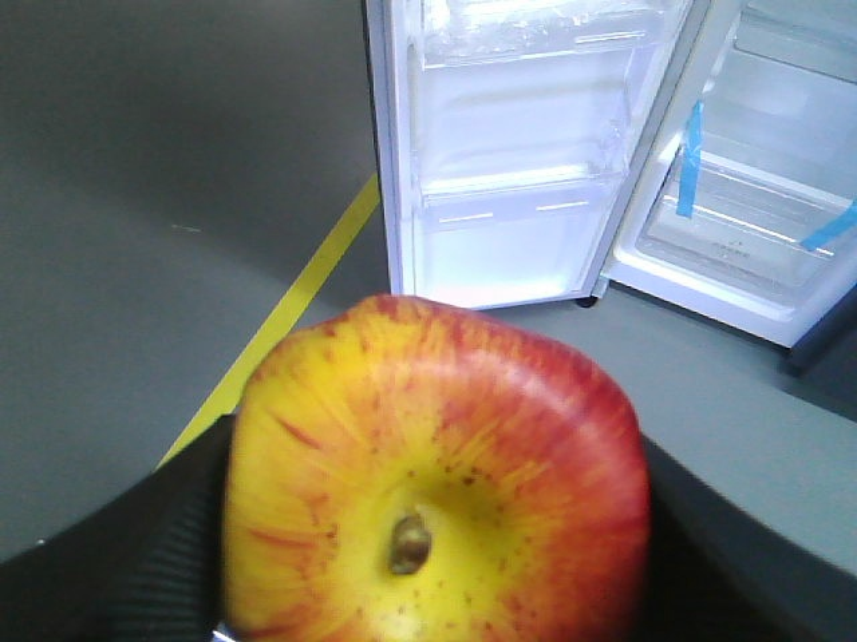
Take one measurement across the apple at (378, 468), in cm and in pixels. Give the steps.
Real size ≈ 6.0 cm
Opposite edges: (229, 468), (646, 468)
Apparent size = 646 − 229 = 417 px
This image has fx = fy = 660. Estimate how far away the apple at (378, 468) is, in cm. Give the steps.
Depth = focal length × real size ÷ apparent size = 660 × 6.0 ÷ 417 = 9.5 cm
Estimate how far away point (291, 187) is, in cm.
150.8
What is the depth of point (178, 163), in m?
1.55
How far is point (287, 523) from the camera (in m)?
0.09
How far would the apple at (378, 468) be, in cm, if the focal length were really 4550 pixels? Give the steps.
Depth = focal length × real size ÷ apparent size = 4550 × 6.0 ÷ 417 = 65.5 cm
